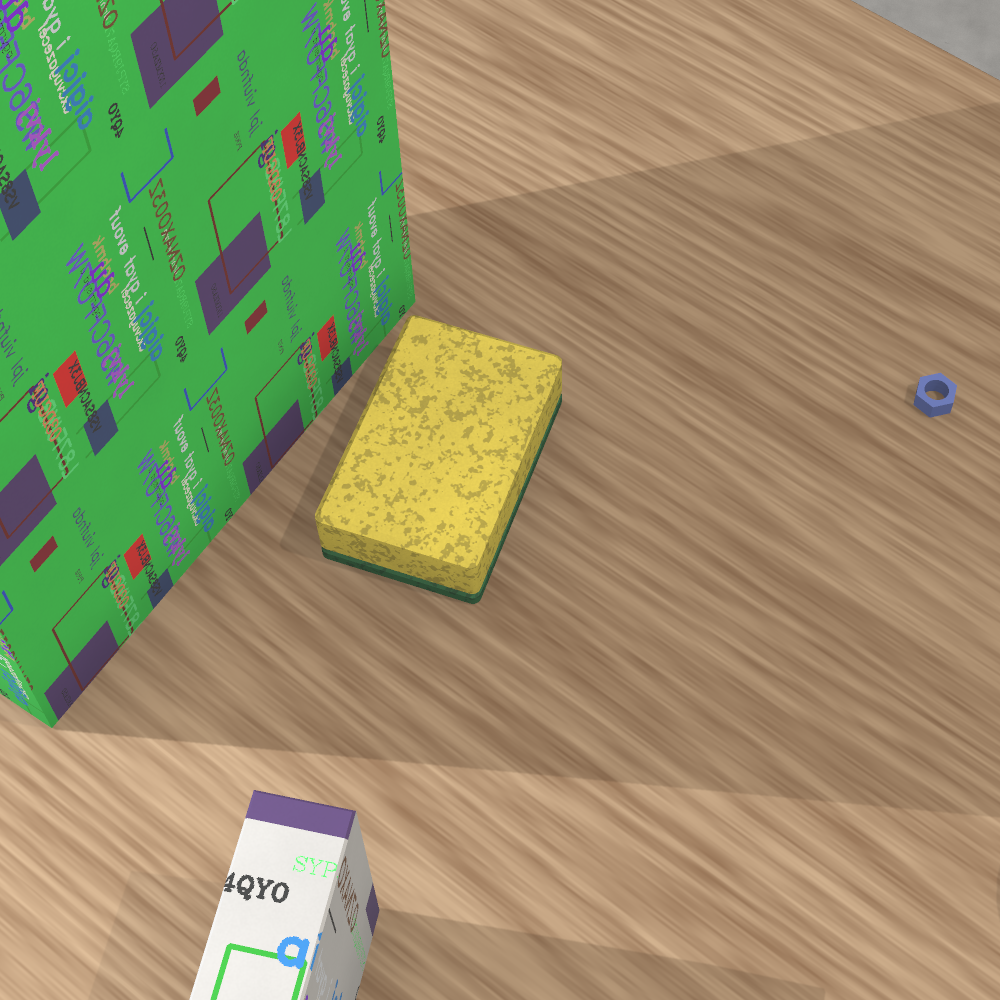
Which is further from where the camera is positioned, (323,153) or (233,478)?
(233,478)

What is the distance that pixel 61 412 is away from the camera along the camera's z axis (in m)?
0.539

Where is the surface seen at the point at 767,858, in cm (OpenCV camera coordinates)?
(8.1, 10.9, 60.2)

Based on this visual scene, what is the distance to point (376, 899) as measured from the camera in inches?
23.07

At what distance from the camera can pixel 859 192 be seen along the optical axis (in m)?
0.731

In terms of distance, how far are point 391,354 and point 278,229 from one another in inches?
3.36

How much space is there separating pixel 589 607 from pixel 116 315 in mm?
192

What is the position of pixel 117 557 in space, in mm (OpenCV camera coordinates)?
(-118, 18, 609)

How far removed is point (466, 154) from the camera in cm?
74.5

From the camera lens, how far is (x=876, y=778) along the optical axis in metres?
0.614

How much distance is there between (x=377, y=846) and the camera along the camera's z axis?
60.7 cm

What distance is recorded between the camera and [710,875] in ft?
1.967

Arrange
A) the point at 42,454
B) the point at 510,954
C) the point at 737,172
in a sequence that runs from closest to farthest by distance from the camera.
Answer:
the point at 42,454
the point at 510,954
the point at 737,172

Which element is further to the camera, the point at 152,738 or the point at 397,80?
the point at 397,80

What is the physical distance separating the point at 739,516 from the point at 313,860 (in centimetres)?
21.3

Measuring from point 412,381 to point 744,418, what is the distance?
116mm

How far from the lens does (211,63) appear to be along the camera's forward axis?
0.518 m

